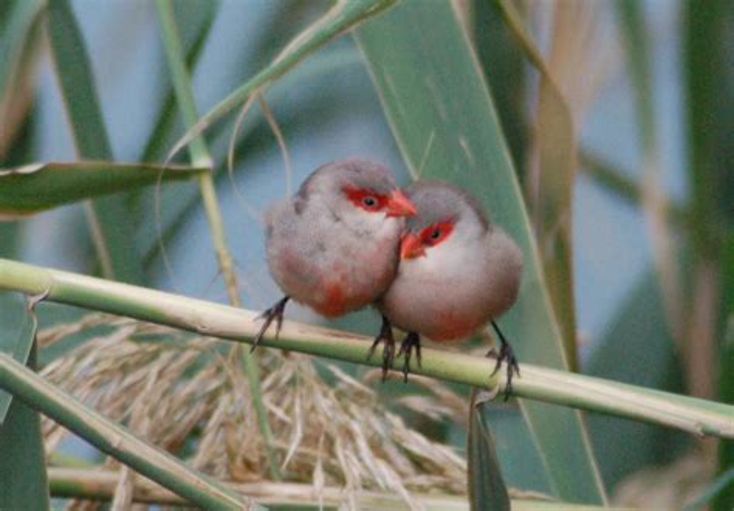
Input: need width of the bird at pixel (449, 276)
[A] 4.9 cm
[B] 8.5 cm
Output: [A] 4.9 cm
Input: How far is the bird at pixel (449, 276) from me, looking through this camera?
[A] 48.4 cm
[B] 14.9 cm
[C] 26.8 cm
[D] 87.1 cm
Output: [D] 87.1 cm
